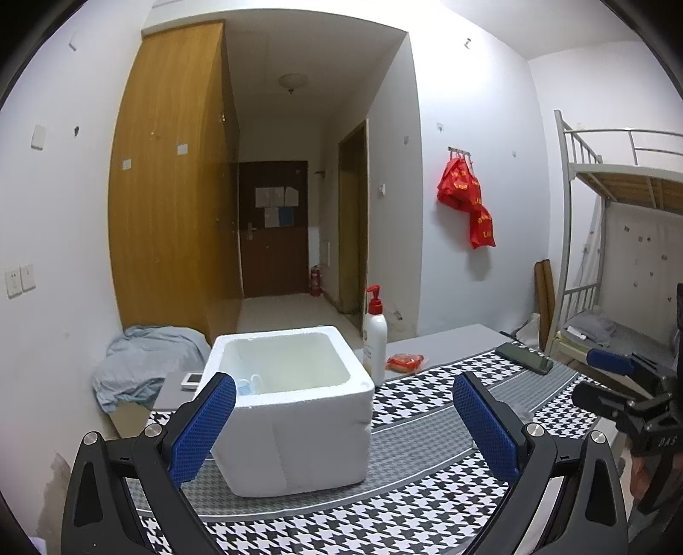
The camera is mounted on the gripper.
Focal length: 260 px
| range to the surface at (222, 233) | 208cm |
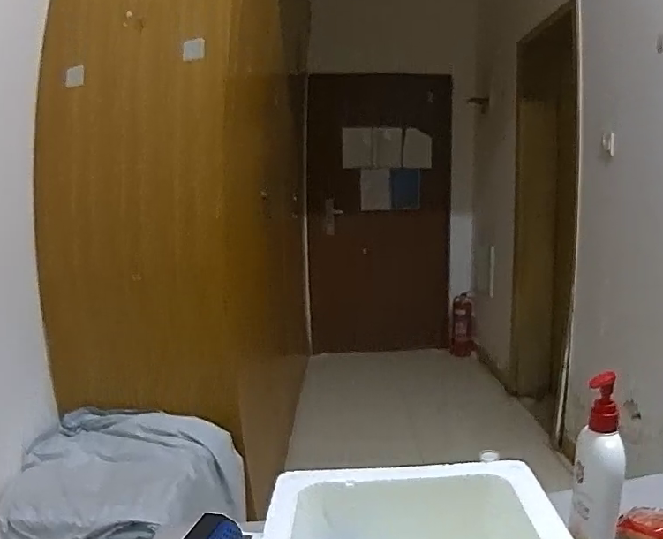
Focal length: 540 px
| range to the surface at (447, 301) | 399cm |
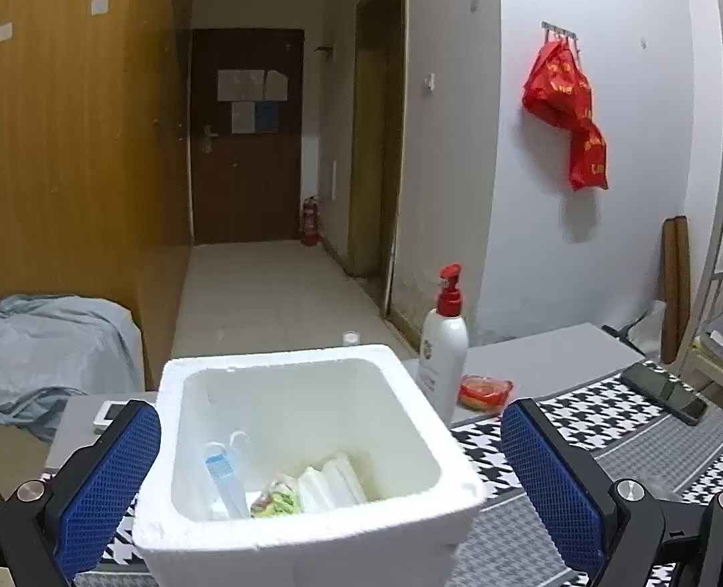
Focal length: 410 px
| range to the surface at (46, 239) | 108cm |
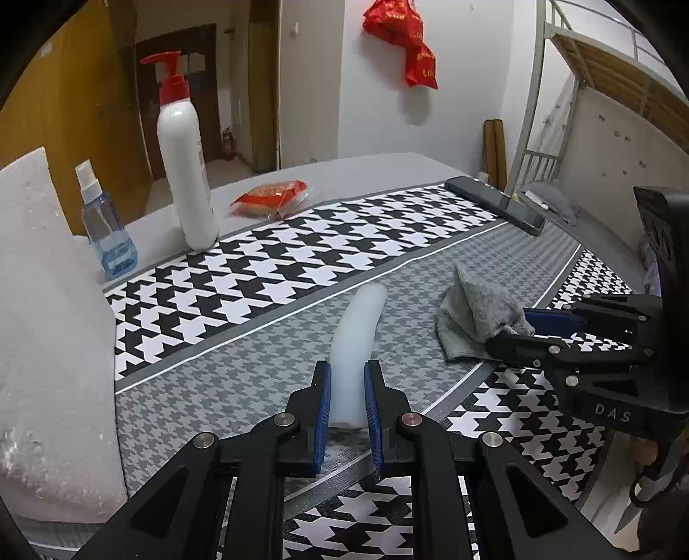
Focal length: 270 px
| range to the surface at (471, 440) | 7cm |
